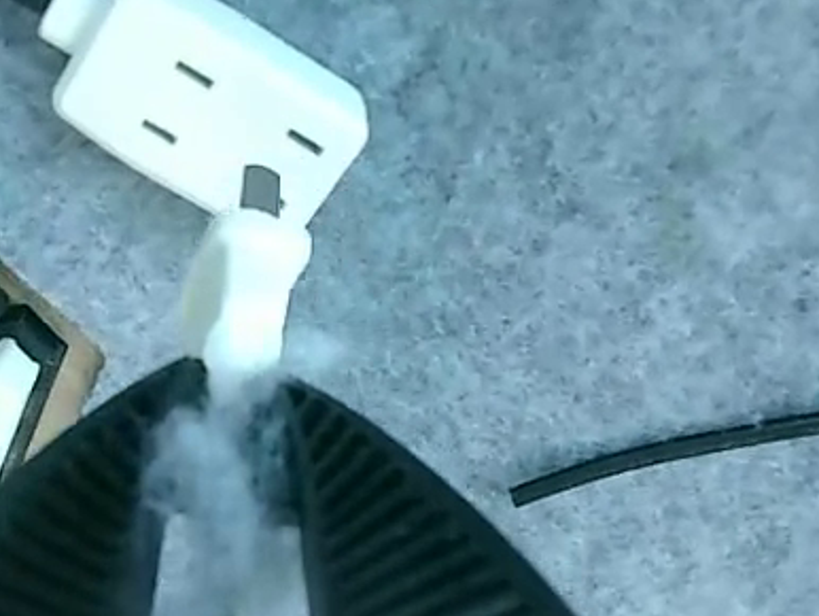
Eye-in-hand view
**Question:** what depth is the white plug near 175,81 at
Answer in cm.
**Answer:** ~15.8 cm

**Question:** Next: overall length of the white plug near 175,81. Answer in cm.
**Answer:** ~5.7 cm

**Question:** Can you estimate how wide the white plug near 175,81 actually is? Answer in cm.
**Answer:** ~3.2 cm

